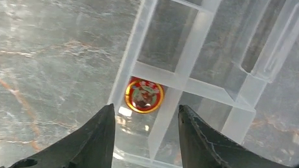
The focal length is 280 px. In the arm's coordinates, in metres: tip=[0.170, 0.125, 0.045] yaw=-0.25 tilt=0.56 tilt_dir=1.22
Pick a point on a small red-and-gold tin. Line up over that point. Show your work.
Small red-and-gold tin: at (144, 95)
Going straight down, the gripper lands at: (143, 89)
Gap right in the picture ≈ 0.000 m
Gap up in the picture ≈ -0.004 m
Picture right, in the arm's axes = (cos(yaw), sin(yaw)) = (cos(-0.25), sin(-0.25)) = (0.969, -0.247)
Picture up, in the arm's axes = (-sin(yaw), cos(yaw)) = (0.247, 0.969)
Move = gap right · picture right + gap up · picture up = 0.000 · (0.969, -0.247) + (-0.004) · (0.247, 0.969) = (-0.001, -0.004) m
New position = tip + move = (0.170, 0.125) + (-0.001, -0.004) = (0.169, 0.121) m
Distance to move = √((-0.001)² + (-0.004)²) = 0.004 m
Lined up already (within 0.02 m)? 0.004 < 0.02, so yes
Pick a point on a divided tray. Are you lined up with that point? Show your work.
Divided tray: at (148, 6)
Going straight down, the gripper lands at: (143, 89)
Gap right in the picture ≈ 0.002 m
Gap up in the picture ≈ 0.051 m
Picture right, in the arm's axes = (cos(yaw), sin(yaw)) = (cos(-0.25), sin(-0.25)) = (0.969, -0.247)
Picture up, in the arm's axes = (-sin(yaw), cos(yaw)) = (0.247, 0.969)
Move = gap right · picture right + gap up · picture up = 0.002 · (0.969, -0.247) + 0.051 · (0.247, 0.969) = (0.015, 0.049) m
New position = tip + move = (0.170, 0.125) + (0.015, 0.049) = (0.185, 0.174) m
Distance to move = √(0.015² + 0.049²) = 0.051 m
Lined up (within 0.02 m)? 0.051 ≥ 0.02, so no
